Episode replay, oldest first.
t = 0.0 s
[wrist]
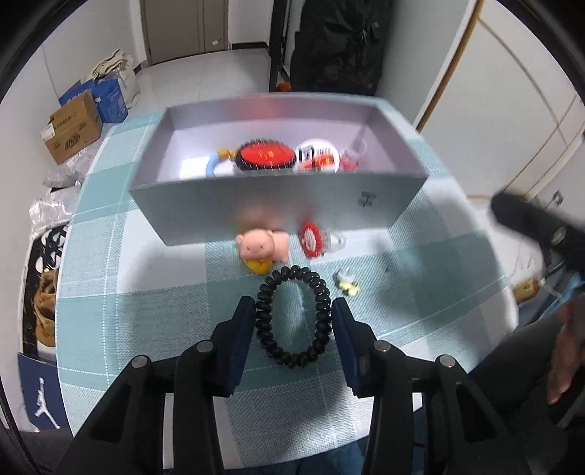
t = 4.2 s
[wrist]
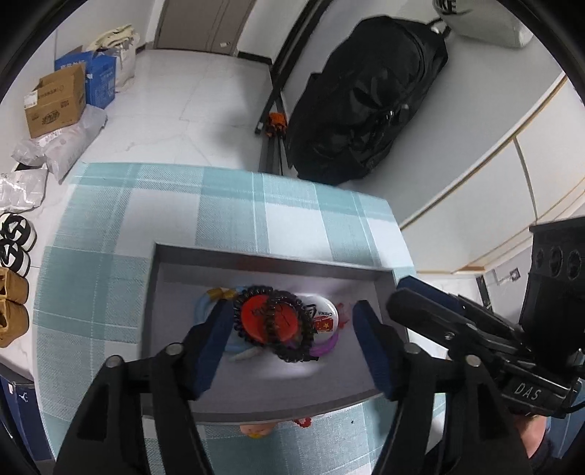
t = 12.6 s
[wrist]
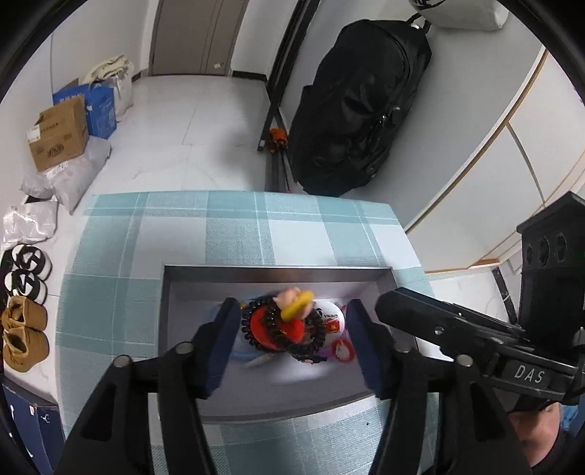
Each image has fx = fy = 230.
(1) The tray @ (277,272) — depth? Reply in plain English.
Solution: Measured from the camera, the tray @ (277,272) is 6.1 inches away.
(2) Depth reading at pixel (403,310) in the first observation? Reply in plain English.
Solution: Seen from the camera, pixel (403,310) in the first observation lies at a depth of 5.6 inches.
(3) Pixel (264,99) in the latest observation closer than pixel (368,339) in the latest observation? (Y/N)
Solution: N
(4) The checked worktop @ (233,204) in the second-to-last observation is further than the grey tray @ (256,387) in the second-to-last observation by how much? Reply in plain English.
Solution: The front-to-back separation from the grey tray @ (256,387) in the second-to-last observation back to the checked worktop @ (233,204) in the second-to-last observation is 3.1 inches.
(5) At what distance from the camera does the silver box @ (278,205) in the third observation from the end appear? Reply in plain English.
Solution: The image puts the silver box @ (278,205) in the third observation from the end at a depth of 5.0 inches.
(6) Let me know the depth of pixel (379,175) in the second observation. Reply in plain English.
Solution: The image puts pixel (379,175) in the second observation at a depth of 18.3 inches.
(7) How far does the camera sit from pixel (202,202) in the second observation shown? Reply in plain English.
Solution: Seen from the camera, pixel (202,202) in the second observation shown lies at a depth of 8.1 inches.
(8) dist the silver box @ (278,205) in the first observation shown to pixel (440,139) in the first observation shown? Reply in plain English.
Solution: Taking depth into account, the silver box @ (278,205) in the first observation shown and pixel (440,139) in the first observation shown are 19.5 inches apart.
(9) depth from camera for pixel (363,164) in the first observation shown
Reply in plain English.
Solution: The camera sees pixel (363,164) in the first observation shown at a depth of 7.6 inches.
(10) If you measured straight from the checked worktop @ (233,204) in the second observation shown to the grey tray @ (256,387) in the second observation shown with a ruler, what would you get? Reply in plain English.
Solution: The direct distance between the checked worktop @ (233,204) in the second observation shown and the grey tray @ (256,387) in the second observation shown works out to 6.7 inches.
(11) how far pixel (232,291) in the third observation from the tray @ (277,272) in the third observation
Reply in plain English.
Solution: The direct distance between pixel (232,291) in the third observation and the tray @ (277,272) in the third observation works out to 1.6 inches.
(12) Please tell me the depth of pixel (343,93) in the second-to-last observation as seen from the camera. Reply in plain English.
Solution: Pixel (343,93) in the second-to-last observation is at a depth of 12.8 inches.
